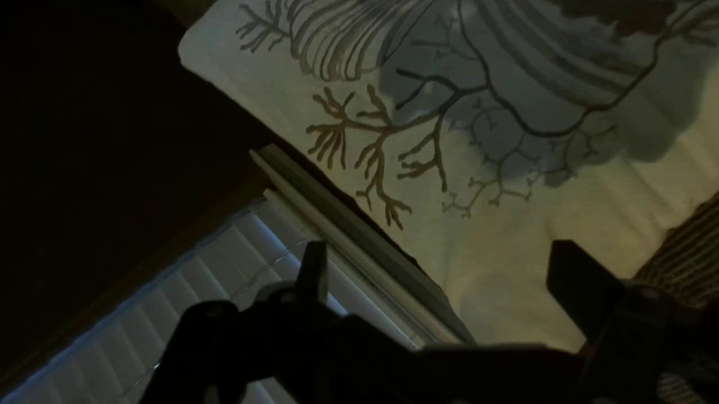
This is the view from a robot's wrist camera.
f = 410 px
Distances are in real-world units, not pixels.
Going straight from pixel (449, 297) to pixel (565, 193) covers 9.7 cm.
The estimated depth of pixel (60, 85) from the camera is 97.2 cm.
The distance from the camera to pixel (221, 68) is 34.5 cm.
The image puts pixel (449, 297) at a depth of 26.8 cm.
